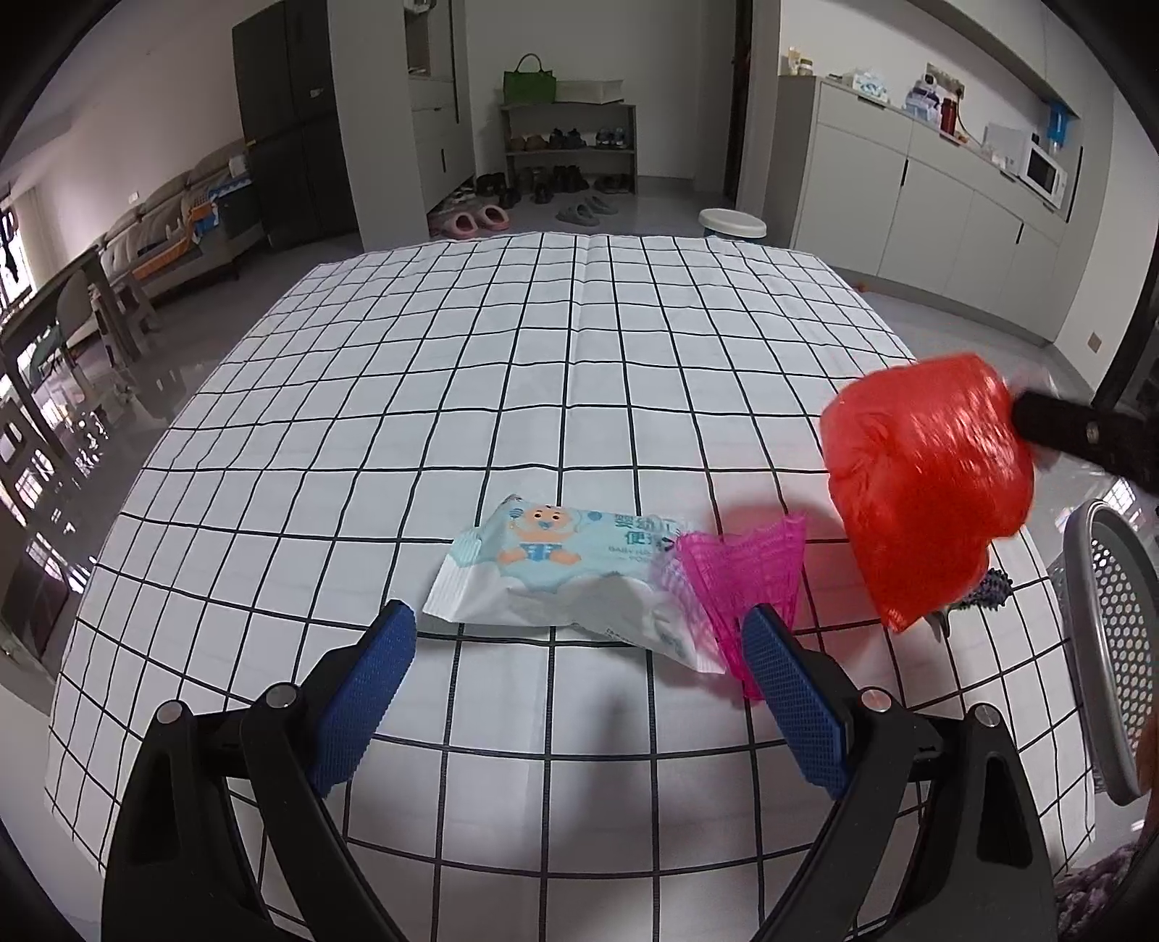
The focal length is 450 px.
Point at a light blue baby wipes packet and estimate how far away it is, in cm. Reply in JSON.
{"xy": [537, 564], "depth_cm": 16.2}
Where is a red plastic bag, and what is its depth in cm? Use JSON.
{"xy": [931, 472], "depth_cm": 10.9}
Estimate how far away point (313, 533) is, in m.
0.205
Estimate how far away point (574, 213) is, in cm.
179.0
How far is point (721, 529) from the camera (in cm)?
20.5
